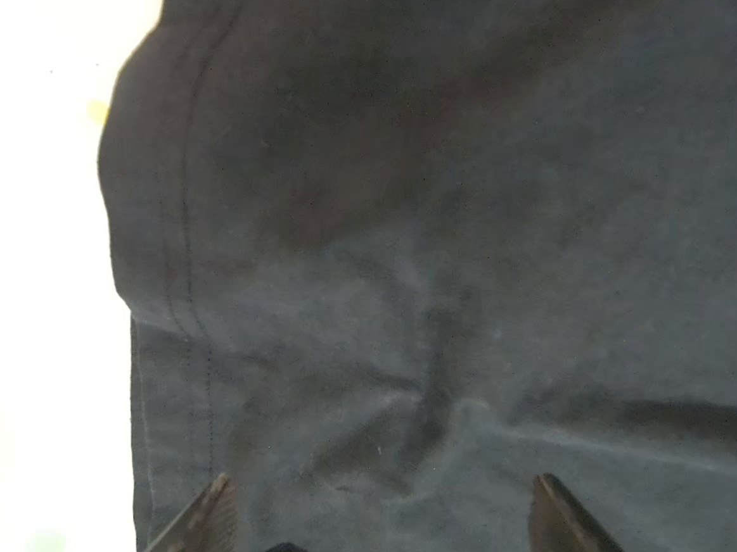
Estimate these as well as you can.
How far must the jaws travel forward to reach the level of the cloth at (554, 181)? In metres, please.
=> Around 0.054 metres
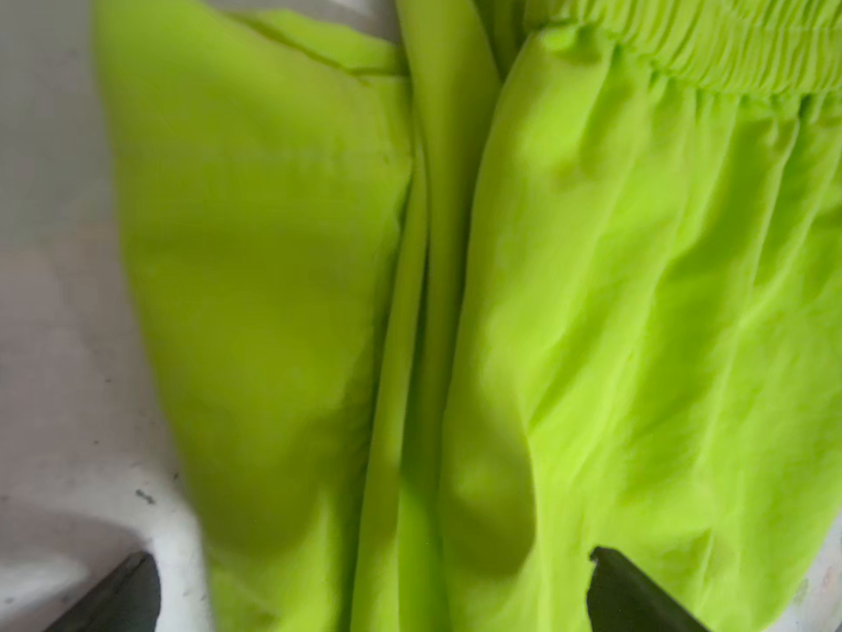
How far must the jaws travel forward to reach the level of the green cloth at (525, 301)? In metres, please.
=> Around 0.033 metres
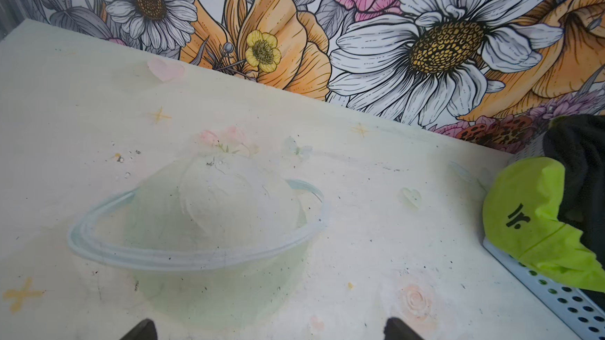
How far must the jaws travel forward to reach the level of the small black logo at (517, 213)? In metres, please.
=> Around 0.209 metres
